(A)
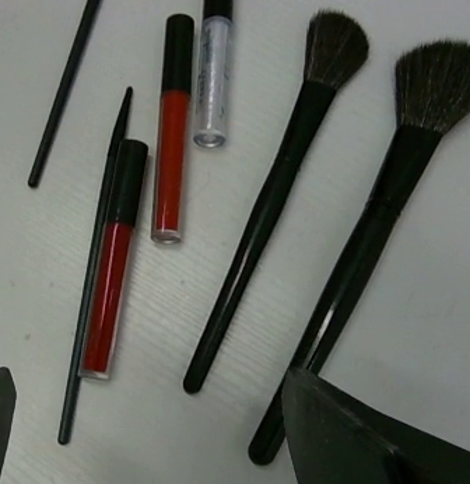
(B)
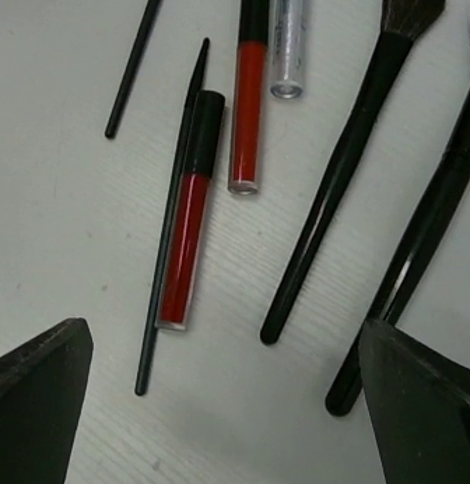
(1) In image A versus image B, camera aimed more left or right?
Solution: right
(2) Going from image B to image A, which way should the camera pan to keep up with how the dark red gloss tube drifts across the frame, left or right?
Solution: left
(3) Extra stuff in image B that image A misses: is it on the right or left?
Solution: left
